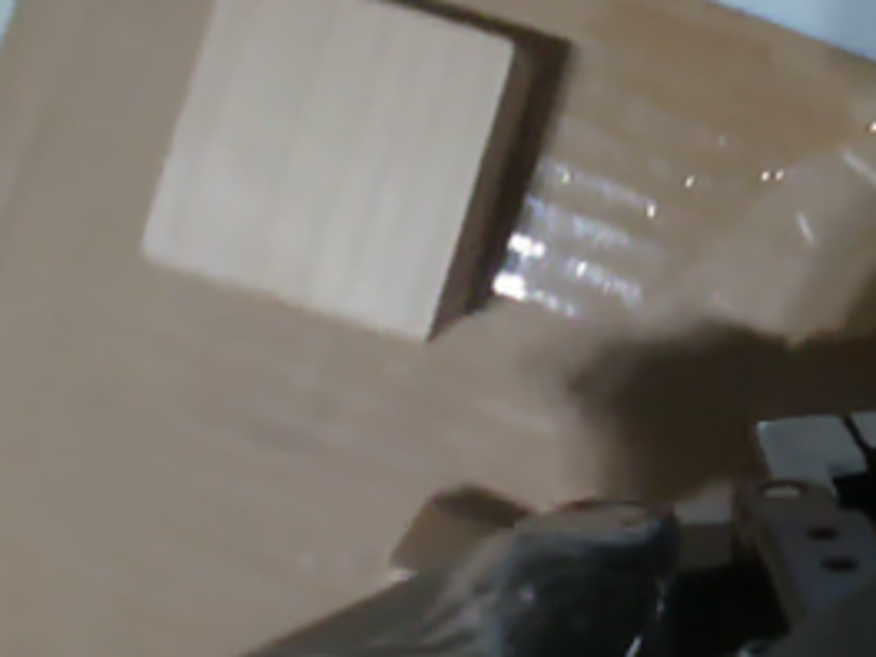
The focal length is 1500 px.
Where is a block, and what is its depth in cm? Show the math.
Position in the image: (320, 194)
Endpoints: (183, 102), (490, 198)
Apparent size = sqrt((490 - 183)**2 + (198 - 102)**2) = 322 px
Physical size ~ 5.1 cm
Depth = focal length * physical size / apparent size = 1500 * 5.1 / 322 = 23.8 cm
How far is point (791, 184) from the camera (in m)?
0.285
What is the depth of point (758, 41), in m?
0.288
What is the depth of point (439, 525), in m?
0.283
